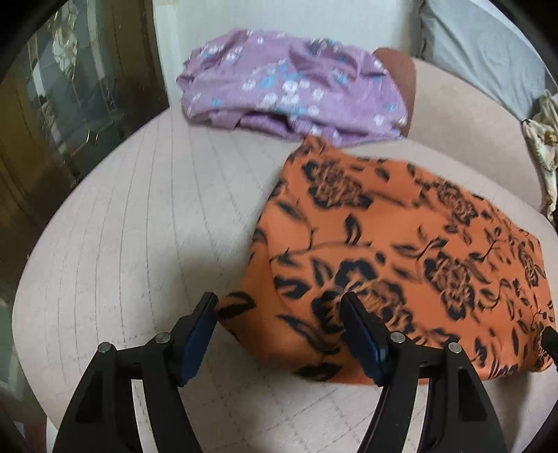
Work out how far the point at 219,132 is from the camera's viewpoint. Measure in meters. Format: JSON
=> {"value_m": 0.336}
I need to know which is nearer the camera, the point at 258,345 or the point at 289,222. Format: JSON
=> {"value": "point at 258,345"}
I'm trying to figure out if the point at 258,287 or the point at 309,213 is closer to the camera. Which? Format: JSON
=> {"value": "point at 258,287"}
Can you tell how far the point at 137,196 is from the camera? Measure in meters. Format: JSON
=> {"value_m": 0.241}
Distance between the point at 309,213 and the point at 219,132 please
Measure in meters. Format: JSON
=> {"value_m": 0.264}
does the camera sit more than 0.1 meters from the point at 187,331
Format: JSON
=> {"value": false}
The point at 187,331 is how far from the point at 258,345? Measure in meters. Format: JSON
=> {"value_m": 0.047}
